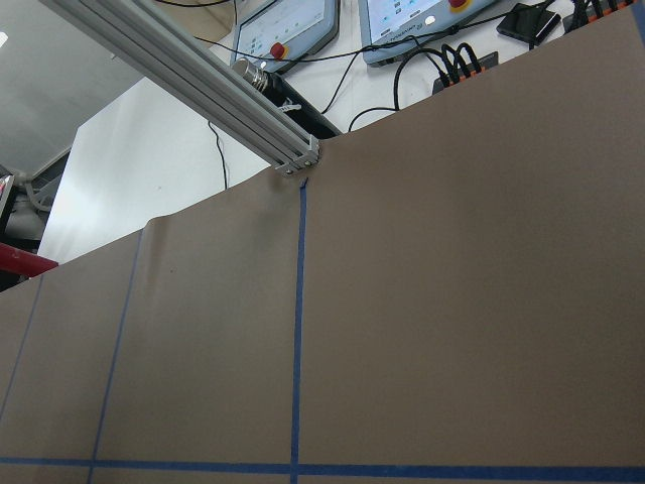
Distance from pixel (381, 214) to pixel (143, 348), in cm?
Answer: 44.4 centimeters
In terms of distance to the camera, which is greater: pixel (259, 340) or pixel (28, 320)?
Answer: Pixel (28, 320)
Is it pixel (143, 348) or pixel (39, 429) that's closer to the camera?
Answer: Pixel (143, 348)
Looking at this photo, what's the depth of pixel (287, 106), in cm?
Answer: 57.2 centimeters
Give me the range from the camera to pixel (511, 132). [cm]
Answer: 46.5 centimeters
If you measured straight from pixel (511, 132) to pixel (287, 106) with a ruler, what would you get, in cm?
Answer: 26.1 centimeters
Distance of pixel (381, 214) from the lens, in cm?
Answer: 53.0 centimeters
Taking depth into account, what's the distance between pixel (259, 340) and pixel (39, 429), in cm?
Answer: 55.0 centimeters
